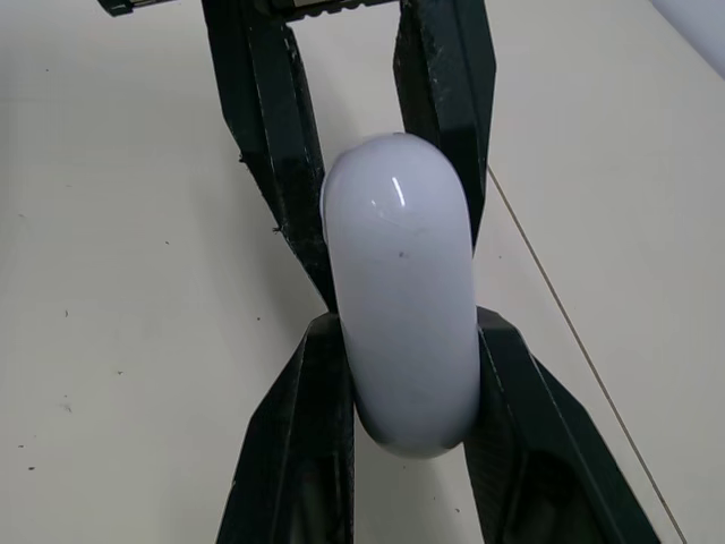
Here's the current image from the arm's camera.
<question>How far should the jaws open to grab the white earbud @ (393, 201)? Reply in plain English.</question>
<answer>The real width of the white earbud @ (393, 201) is roughly 21 millimetres.</answer>
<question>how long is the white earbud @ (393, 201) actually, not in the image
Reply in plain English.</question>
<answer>Taking its longest dimension, the white earbud @ (393, 201) measures about 51 millimetres.</answer>
